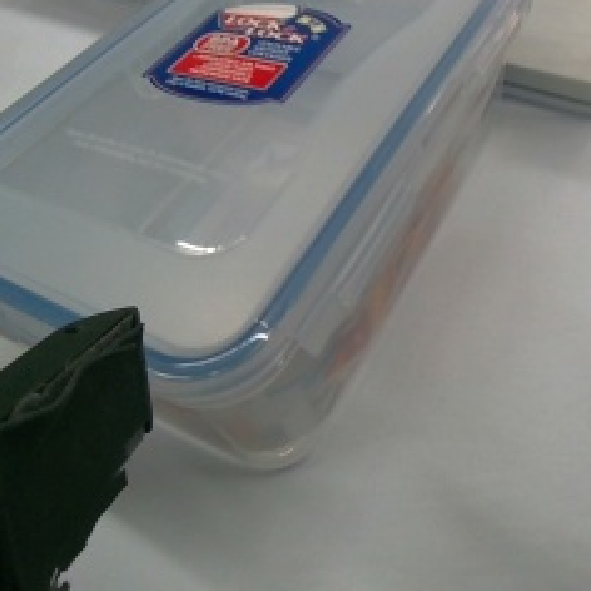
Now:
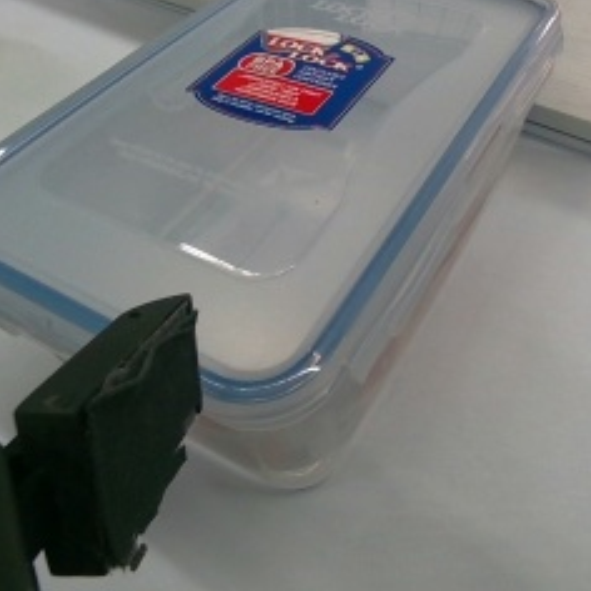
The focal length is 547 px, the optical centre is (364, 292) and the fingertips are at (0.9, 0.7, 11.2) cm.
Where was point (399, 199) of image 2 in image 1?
[352, 165]
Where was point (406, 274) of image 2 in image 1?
[359, 239]
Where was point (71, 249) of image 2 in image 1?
[28, 241]
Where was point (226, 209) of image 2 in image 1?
[183, 190]
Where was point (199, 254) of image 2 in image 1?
[153, 236]
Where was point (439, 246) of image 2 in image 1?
[397, 210]
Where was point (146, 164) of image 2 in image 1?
[102, 152]
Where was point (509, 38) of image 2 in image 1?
out of view
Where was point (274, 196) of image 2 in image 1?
[228, 174]
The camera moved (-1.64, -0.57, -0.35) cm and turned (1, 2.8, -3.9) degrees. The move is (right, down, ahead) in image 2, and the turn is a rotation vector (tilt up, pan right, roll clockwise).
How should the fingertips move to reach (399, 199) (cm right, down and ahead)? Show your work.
Match in image 1: (352, 165)
Lens distortion: small
Without the rotation = (352, 165) rotated by (-1, -2.8, 3.9) degrees = (334, 173)
Parallax in x = 334 - 399 = -65 px
Pixels from centre = 334 - 364 = -30 px
Depth = (focal length * move right - pixels from centre * move ahead) / parallax = (547 * (-1.64) - (-30) * (-0.35)) / (-65) = (-897.08 - 10.5) / (-65) = -907.58 / (-65) = 14.0 cm
Right of the camera = (x - centre x) * depth / focal length = (399 - 364) * 14.0 / 547 = 0.9 cm
Down from the camera = (y - centre y) * depth / focal length = (199 - 292) * 14.0 / 547 = -2.4 cm
Offset = (right, down, depth) - fingertips = (0.9, -2.4, 14.0) - (0.9, 0.7, 11.2) = (0.0, -3.1, 2.8) cm
Would the fingertips close on that exact spot? no
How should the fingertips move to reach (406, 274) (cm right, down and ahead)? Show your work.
Match in image 1: (359, 239)
Lens distortion: small
Without the rotation = (359, 239) rotated by (-1, -2.8, 3.9) degrees = (336, 247)
Parallax in x = 336 - 406 = -70 px
Pixels from centre = 336 - 364 = -28 px
Depth = (focal length * move right - pixels from centre * move ahead) / parallax = (547 * (-1.64) - (-28) * (-0.35)) / (-70) = (-897.08 - 9.8) / (-70) = -906.88 / (-70) = 13.0 cm
Right of the camera = (x - centre x) * depth / focal length = (406 - 364) * 13.0 / 547 = 1.0 cm
Down from the camera = (y - centre y) * depth / focal length = (274 - 292) * 13.0 / 547 = -0.4 cm
Offset = (right, down, depth) - fingertips = (1.0, -0.4, 13.0) - (0.9, 0.7, 11.2) = (0.1, -1.1, 1.8) cm
Would the fingertips close on that exact spot? no
